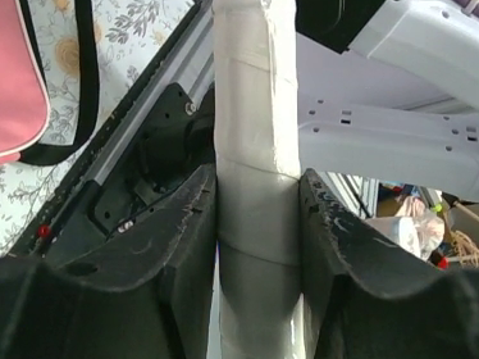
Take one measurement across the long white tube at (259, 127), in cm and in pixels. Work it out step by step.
Real span ≈ 2.1 cm
Edge pixels: (215, 129), (297, 127)
Span in pixels = sqrt((297 - 215)^2 + (129 - 127)^2) = 82 px
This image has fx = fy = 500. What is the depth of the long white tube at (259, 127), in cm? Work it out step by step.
Depth = focal length * real span / span in pixels = 500 * 2.1 / 82 = 12.8 cm
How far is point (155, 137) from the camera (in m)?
0.496
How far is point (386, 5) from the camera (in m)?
0.304
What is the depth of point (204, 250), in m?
0.105
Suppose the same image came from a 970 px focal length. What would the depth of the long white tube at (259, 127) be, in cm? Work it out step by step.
Depth = focal length * real span / span in pixels = 970 * 2.1 / 82 = 24.8 cm
